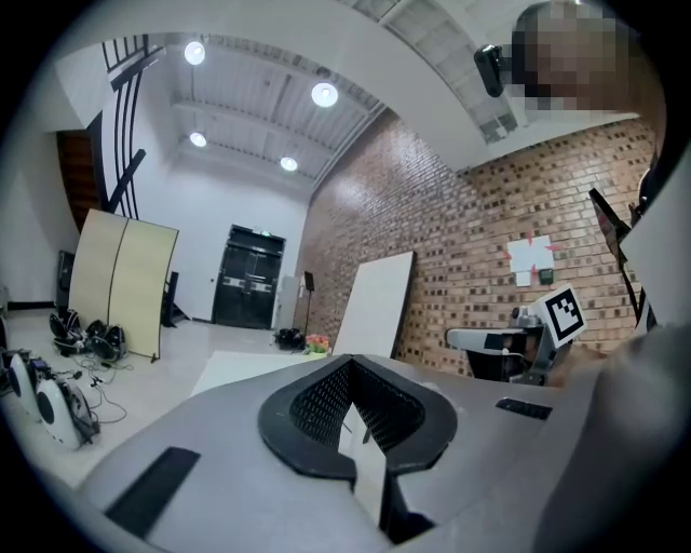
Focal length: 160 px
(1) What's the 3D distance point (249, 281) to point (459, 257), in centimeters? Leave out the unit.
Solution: 564
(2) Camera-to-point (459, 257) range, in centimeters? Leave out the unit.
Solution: 119
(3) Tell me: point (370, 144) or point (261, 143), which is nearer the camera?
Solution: point (370, 144)
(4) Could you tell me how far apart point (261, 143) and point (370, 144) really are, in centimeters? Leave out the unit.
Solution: 409
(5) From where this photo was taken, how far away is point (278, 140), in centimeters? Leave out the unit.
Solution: 426
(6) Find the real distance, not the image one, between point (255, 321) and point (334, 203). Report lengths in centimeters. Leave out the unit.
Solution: 444
